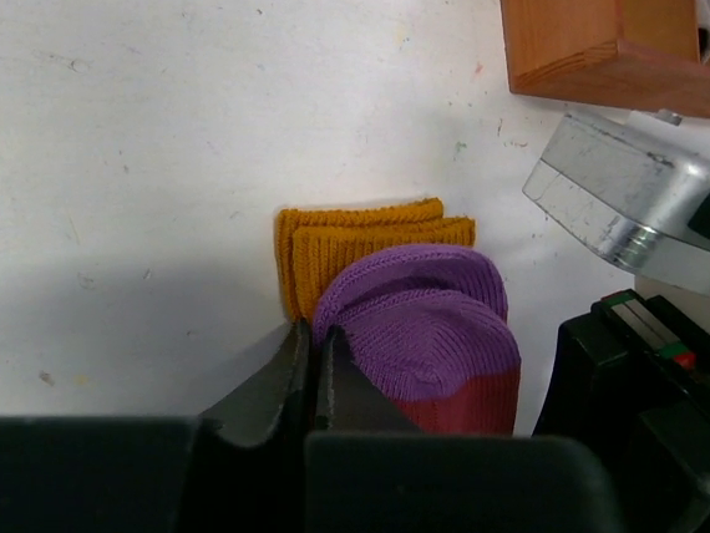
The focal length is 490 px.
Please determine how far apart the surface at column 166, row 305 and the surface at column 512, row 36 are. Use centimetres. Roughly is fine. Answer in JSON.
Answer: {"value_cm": 19}
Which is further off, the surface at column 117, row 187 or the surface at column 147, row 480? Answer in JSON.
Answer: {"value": "surface at column 117, row 187"}
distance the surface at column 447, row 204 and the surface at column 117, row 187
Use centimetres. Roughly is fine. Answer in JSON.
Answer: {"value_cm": 13}
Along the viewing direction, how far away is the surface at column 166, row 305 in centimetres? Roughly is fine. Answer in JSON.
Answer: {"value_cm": 13}
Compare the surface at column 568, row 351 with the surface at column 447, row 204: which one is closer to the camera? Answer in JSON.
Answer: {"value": "surface at column 568, row 351"}
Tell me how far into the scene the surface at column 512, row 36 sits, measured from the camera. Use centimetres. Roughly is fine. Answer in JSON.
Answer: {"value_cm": 23}
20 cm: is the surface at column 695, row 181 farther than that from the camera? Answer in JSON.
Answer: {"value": false}
